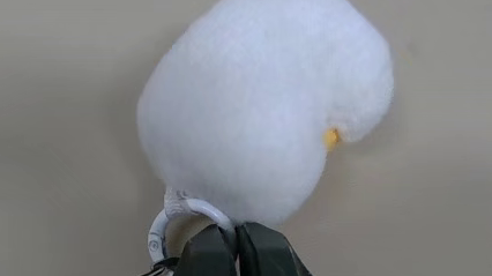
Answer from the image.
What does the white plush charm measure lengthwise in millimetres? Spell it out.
fifty-seven millimetres
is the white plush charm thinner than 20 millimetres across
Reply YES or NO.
NO
